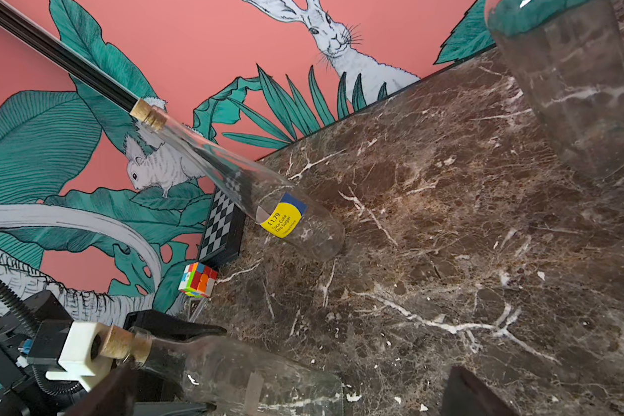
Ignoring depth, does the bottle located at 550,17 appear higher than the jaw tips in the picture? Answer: Yes.
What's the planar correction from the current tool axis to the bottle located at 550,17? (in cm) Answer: Right by 17.0 cm and up by 8.5 cm.
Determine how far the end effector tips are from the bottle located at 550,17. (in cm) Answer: Approximately 26.2 cm.
